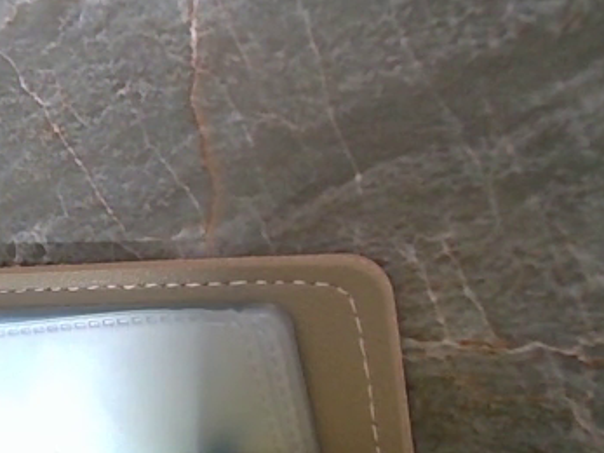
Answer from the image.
Give me the direct distance from the spot at pixel [328, 351] to the spot at pixel [119, 412]. I need it in m.
Roughly 0.032 m.
Less than 0.04 m from the camera: is that where the spot at pixel [119, 412] is? (Y/N)
N.
What's the distance from my viewpoint to the spot at pixel [187, 368] (m)?
Roughly 0.088 m.
Given 0.035 m, is the spot at pixel [173, 13] nearer the camera than that? (Y/N)
N.
What's the straight distance from the spot at pixel [173, 13] over to the spot at pixel [188, 354] (m)?
Roughly 0.042 m.
Looking at this photo, what's the depth of the spot at pixel [589, 366] (m)?
Roughly 0.077 m.
What's the as-the-crow-flies distance from the spot at pixel [307, 189] to the spot at pixel [589, 366] (m)?
Roughly 0.036 m.
depth from camera for the spot at pixel [328, 351]
I need it in m.
Roughly 0.083 m.
